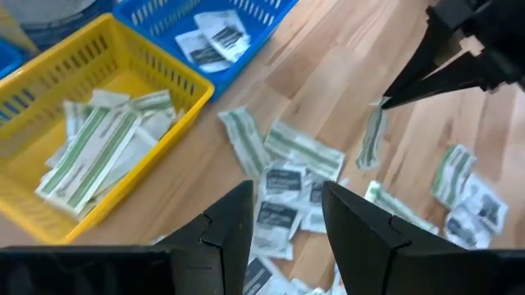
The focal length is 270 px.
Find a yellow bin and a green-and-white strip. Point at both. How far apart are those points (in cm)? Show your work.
Yellow bin: at (107, 58), depth ≈ 23.7 cm
Green-and-white strip: at (289, 143), depth ≈ 27.6 cm
Gap in the image plane ≈ 18.4 cm
Depth gap = 27.6 − 23.7 = 3.9 cm
Straight-line distance = √(gap in the image plane² + depth gap²) = √(18.4² + 3.9²) = 18.8 cm
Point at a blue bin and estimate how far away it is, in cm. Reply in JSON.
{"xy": [159, 19], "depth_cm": 26.6}
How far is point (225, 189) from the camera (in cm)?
24.5
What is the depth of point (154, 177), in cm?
23.5
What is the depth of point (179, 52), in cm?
27.9
